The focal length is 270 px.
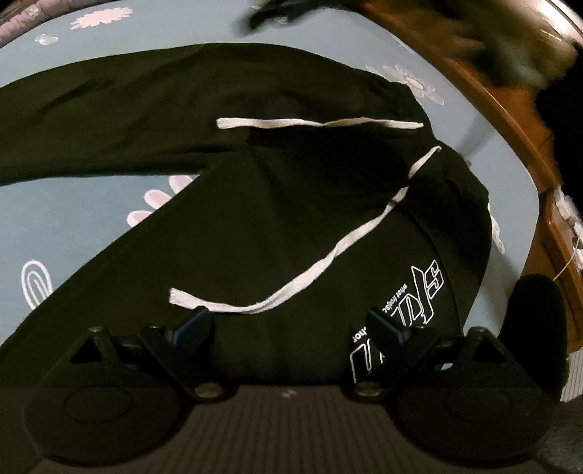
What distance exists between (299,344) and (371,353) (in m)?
0.06

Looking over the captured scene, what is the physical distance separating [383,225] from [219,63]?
284 millimetres

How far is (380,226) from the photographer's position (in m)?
0.24

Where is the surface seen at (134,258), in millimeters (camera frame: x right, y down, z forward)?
(-109, 11, 167)

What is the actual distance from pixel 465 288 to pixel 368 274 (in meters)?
0.13

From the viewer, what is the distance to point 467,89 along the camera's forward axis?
0.60 metres

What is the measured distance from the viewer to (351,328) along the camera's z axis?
194 mm

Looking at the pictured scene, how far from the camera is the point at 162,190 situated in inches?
7.95

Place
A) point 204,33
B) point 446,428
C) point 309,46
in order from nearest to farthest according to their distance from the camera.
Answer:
1. point 446,428
2. point 204,33
3. point 309,46

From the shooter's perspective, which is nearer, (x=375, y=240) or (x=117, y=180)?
(x=117, y=180)

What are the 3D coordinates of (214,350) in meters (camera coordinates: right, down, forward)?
(-0.048, 0.070, 0.160)

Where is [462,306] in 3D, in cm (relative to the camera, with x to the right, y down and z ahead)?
(18.5, 6.8, 23.9)

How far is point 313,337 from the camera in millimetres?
183

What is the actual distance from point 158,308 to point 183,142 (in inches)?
5.83

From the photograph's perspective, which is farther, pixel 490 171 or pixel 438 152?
pixel 490 171

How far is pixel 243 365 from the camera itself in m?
0.16

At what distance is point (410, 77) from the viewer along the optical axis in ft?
1.66

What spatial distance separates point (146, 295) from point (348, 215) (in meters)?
0.18

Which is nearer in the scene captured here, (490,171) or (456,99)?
(490,171)

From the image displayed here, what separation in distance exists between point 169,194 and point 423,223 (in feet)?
0.82

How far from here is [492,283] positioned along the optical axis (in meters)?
0.28

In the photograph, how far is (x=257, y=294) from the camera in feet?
0.61

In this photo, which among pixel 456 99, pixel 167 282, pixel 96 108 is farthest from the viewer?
pixel 456 99
